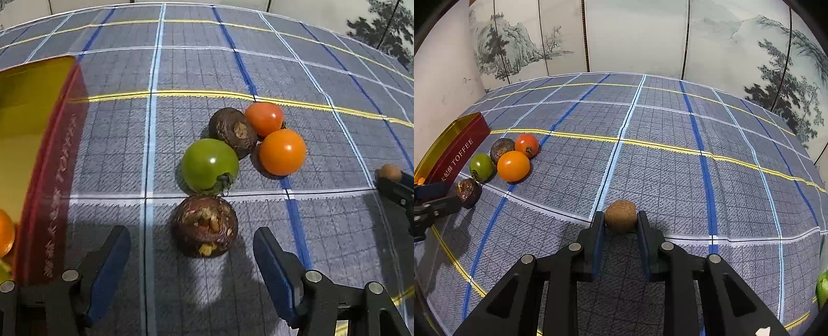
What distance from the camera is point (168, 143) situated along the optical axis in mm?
181

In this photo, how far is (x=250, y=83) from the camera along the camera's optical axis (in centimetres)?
24.3

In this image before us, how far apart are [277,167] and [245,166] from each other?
0.027 m

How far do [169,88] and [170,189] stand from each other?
0.112 meters

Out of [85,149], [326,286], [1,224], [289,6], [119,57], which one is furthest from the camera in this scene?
[289,6]

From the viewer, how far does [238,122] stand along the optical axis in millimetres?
170

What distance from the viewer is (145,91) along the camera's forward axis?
0.214 meters

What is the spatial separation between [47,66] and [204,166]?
0.175 m

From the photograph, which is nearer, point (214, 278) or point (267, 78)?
point (214, 278)

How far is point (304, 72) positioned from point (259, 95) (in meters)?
0.110

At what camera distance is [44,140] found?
0.109m

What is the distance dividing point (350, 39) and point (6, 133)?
738 mm

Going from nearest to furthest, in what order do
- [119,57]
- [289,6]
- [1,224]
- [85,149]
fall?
1. [1,224]
2. [85,149]
3. [119,57]
4. [289,6]

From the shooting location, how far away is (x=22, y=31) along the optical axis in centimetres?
31.6

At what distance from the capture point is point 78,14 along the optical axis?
35.5 cm

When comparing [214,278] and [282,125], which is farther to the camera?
[282,125]

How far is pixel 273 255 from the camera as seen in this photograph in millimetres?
88

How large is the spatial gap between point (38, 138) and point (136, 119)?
0.308 ft

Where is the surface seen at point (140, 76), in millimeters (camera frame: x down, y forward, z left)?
(-99, 228, 70)

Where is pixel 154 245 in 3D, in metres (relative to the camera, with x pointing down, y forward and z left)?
(0.048, 0.134, 0.032)

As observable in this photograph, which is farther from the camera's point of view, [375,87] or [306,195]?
[375,87]

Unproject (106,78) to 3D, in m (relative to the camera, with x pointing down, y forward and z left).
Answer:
(-0.098, 0.221, 0.108)

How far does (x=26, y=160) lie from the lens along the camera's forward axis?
0.499 feet
